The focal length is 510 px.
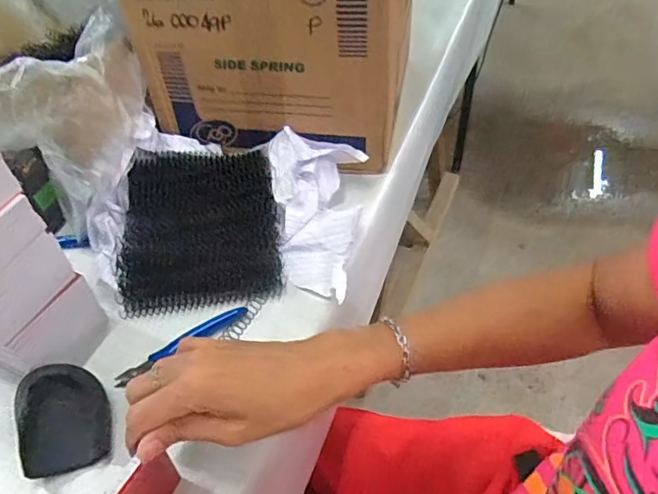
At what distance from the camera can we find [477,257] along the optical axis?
1474 millimetres

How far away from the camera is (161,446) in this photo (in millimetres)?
316

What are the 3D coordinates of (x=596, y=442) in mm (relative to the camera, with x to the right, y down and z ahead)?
(144, 106, 278)

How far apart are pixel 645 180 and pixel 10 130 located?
1806mm

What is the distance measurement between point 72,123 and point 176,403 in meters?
0.32

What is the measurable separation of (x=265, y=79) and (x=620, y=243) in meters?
1.32

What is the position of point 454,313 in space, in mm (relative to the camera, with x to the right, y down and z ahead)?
(87, 46, 358)

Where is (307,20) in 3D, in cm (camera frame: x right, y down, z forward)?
(-2.0, -21.5, 48.8)

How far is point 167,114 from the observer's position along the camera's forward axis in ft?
1.97

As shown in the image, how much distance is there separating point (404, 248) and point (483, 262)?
0.30m

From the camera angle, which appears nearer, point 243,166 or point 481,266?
point 243,166

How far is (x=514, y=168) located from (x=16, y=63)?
1.71 m

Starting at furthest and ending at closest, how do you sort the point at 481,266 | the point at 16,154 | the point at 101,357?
the point at 481,266 > the point at 16,154 > the point at 101,357

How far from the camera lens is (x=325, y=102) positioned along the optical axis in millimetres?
556

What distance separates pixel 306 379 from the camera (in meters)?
0.32

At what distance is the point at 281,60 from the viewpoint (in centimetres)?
52.6

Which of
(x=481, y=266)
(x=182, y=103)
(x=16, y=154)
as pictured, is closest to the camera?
(x=16, y=154)

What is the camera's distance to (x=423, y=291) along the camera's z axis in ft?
4.52

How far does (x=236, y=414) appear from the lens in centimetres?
31.3

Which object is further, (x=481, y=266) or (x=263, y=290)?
(x=481, y=266)

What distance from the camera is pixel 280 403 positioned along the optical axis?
0.32 m

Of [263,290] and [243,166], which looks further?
[243,166]

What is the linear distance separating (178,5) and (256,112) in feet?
0.43
